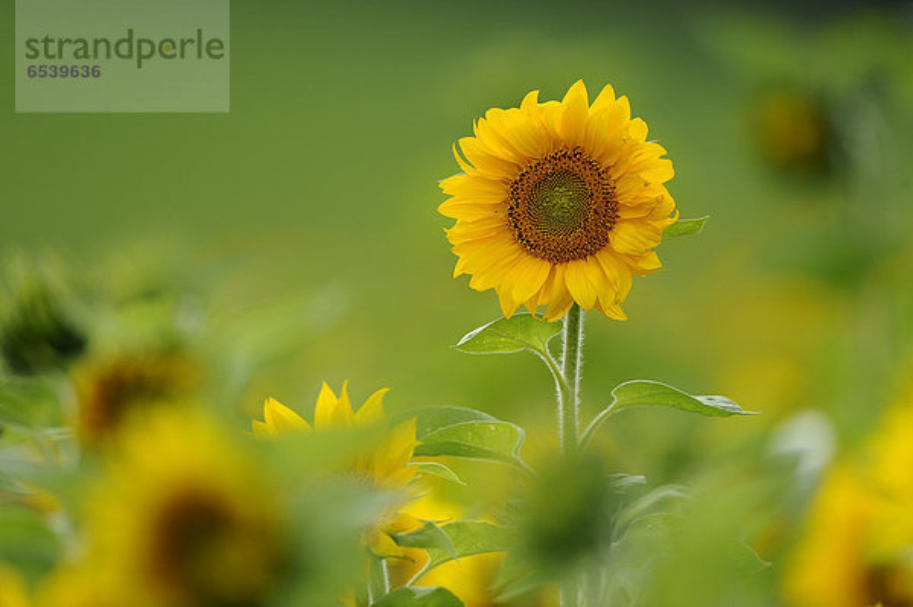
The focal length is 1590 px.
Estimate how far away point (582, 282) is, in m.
1.01
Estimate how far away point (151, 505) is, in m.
0.75
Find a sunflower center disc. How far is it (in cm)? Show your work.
Pixel: (562, 206)
Edges: (537, 256), (586, 155)
Span in pixels = √((586 - 537)² + (256 - 155)²) = 112 px
Actual span ≈ 7.3 cm
Depth = focal length · actual span / span in pixels = 1590 · 7.3 / 112 = 103.6 cm
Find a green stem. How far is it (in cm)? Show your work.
Pixel: (571, 379)
Edges: (566, 452), (574, 305)
Span in pixels = √((574 - 566)² + (452 - 305)²) = 147 px
Actual span ≈ 9.5 cm
Depth = focal length · actual span / span in pixels = 1590 · 9.5 / 147 = 102.8 cm
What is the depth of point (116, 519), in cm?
74.7
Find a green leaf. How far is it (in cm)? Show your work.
Pixel: (673, 399)
Edges: (612, 391), (755, 413)
Span in pixels = √((755 - 612)² + (413 - 391)²) = 145 px
Actual span ≈ 8.8 cm
Depth = focal length · actual span / span in pixels = 1590 · 8.8 / 145 = 96.5 cm
